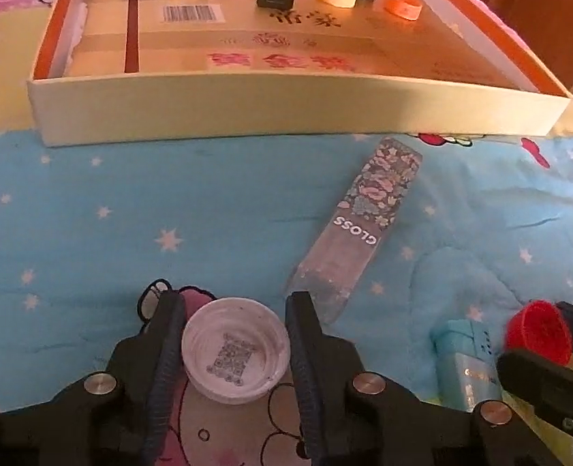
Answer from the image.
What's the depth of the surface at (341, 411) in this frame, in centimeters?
7.9

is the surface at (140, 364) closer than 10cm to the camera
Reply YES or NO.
YES.

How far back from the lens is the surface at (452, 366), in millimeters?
131

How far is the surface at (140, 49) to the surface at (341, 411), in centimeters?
18.8

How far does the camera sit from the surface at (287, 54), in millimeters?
209

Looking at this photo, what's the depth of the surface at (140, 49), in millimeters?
187

